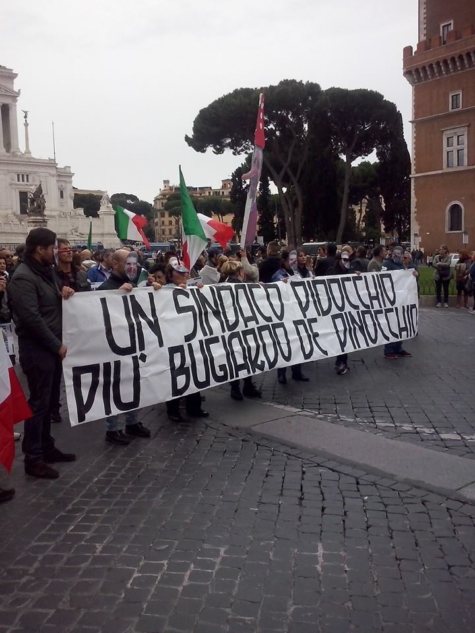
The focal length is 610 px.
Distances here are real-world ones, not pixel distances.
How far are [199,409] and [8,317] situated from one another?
2.80 m

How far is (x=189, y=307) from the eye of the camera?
6242 millimetres

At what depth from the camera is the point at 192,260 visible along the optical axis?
921 centimetres

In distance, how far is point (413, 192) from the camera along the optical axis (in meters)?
47.3

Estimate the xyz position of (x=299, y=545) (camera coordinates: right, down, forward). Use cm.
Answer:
(36, 133, 355)

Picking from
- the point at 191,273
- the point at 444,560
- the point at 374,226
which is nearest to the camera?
the point at 444,560

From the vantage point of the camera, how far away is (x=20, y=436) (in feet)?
19.5

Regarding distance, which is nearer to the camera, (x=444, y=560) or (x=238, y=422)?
(x=444, y=560)

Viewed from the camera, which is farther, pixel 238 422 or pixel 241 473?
pixel 238 422

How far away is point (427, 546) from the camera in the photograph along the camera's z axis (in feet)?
11.5

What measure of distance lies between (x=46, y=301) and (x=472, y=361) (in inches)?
253

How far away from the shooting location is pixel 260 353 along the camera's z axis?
22.8 ft

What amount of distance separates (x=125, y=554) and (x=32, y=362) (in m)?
1.87

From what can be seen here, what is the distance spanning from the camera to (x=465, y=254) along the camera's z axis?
15.7 metres

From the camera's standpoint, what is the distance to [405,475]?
4555 millimetres

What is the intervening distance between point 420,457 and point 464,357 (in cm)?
478

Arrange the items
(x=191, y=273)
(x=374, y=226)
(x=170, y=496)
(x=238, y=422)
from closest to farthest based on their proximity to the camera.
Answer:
(x=170, y=496) < (x=238, y=422) < (x=191, y=273) < (x=374, y=226)

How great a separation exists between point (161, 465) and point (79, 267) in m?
3.05

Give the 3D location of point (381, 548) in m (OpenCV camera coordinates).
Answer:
(0.83, 1.33, 3.50)

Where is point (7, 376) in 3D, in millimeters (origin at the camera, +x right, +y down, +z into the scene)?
(-1669, 438, 4434)

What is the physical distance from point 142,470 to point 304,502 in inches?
53.9

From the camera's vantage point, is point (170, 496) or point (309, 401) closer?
point (170, 496)

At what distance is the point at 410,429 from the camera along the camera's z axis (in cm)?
571
